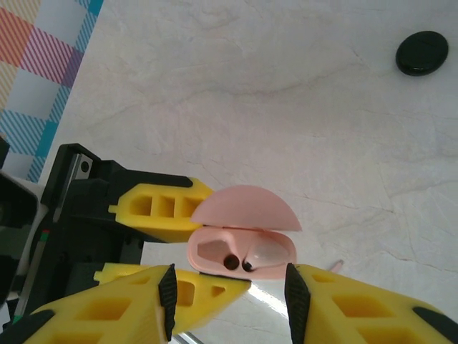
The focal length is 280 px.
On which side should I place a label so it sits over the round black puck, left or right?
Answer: right
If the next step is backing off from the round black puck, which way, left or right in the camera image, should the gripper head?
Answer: left
